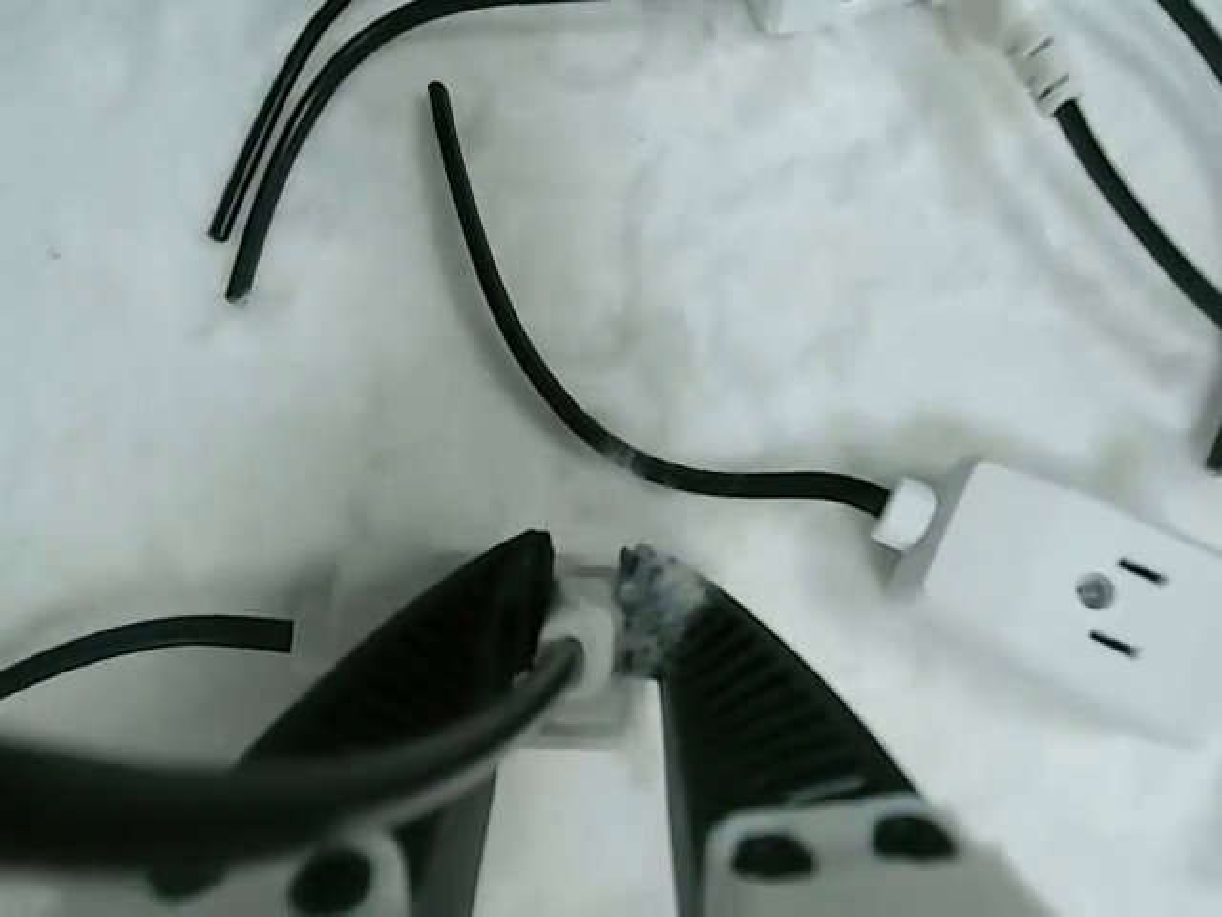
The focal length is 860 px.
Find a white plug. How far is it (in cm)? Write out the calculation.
Location: (1100, 600)
Opposite edges: (1041, 678), (1118, 513)
Size in pixels = √((1118 - 1041)² + (678 - 513)²) = 182 px
Physical size ≈ 2.9 cm
Depth = focal length × physical size / size in pixels = 860 × 2.9 / 182 = 13.7 cm
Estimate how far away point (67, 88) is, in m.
0.172
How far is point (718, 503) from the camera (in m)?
0.151
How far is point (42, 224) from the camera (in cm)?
16.6
